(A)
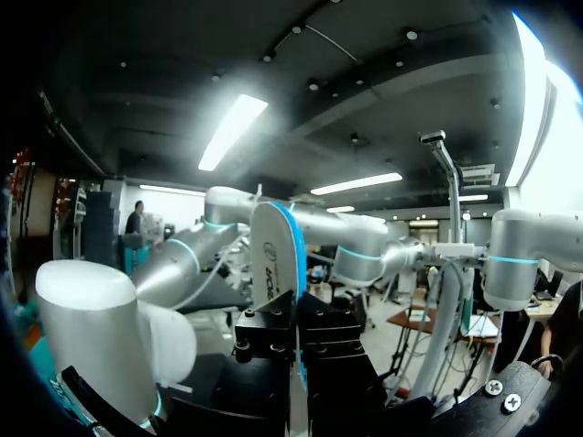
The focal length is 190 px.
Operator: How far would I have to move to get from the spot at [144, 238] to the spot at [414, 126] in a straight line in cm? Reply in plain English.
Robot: Best guess: 378 centimetres.
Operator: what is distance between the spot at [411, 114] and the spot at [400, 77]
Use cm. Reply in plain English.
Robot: approx 111 centimetres
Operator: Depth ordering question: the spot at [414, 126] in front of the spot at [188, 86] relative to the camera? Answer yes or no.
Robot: No
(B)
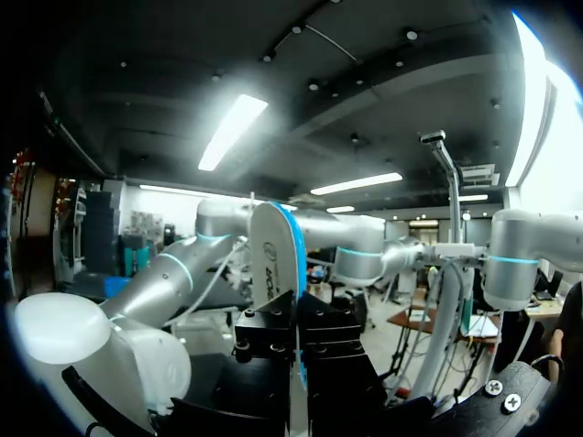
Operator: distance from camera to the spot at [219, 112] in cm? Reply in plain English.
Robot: The camera is 249 centimetres from the spot at [219, 112].
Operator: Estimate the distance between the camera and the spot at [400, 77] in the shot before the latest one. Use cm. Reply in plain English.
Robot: The spot at [400, 77] in the shot before the latest one sits about 125 centimetres away.
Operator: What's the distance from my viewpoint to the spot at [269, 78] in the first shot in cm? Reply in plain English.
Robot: It's 191 centimetres away.
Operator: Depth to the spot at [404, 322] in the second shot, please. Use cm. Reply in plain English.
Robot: Roughly 96 centimetres from the viewpoint.
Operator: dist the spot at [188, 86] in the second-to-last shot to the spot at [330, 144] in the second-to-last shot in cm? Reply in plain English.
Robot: Best guess: 255 centimetres.
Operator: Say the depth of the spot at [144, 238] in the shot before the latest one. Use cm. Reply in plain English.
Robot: That's 149 centimetres.
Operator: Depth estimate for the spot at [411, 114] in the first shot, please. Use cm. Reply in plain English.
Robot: About 210 centimetres from the camera.
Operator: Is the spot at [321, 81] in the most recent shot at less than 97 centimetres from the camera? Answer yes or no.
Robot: No
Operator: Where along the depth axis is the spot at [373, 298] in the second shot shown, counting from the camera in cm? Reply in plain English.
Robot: It's 360 centimetres away.
